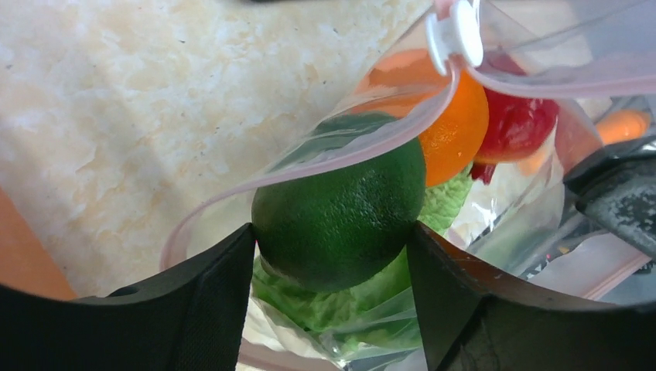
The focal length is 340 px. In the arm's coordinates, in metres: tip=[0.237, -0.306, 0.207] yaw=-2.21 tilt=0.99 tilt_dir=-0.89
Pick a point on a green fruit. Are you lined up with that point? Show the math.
Green fruit: at (336, 216)
Spot straight below the gripper: (333, 228)
Offset right in the picture ≈ -0.010 m
Offset up in the picture ≈ 0.006 m
Picture right, in the arm's axes = (cos(yaw), sin(yaw)) = (cos(-2.21), sin(-2.21)) = (-0.597, -0.803)
Picture up, in the arm's axes = (-sin(yaw), cos(yaw)) = (0.803, -0.597)
Move = offset right · picture right + offset up · picture up = -0.010 · (-0.597, -0.803) + 0.006 · (0.803, -0.597) = (0.011, 0.004) m
Target = tip + move = (0.237, -0.306) + (0.011, 0.004) = (0.248, -0.302) m
Distance to move = √(0.011² + 0.004²) = 0.012 m
Lined up (within 0.02 m)? 0.012 < 0.02, so yes
